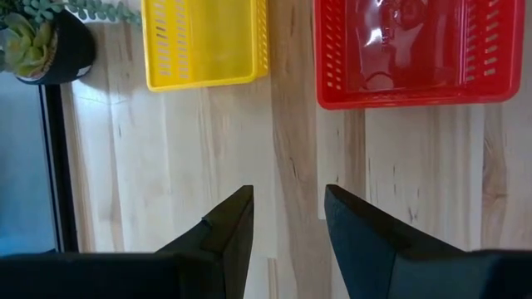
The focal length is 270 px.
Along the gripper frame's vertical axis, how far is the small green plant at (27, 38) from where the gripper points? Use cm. Up by 7.2 centimeters.
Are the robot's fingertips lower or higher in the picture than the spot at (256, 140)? Lower.
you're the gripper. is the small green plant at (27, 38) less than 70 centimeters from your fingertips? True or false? True.
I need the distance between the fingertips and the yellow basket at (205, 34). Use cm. About 24.4 centimeters.
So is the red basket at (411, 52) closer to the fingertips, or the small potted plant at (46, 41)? The red basket.
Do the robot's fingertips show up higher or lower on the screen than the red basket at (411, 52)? Lower.
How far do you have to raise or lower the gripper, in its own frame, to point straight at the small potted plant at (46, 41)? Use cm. Up by 7.0 centimeters.
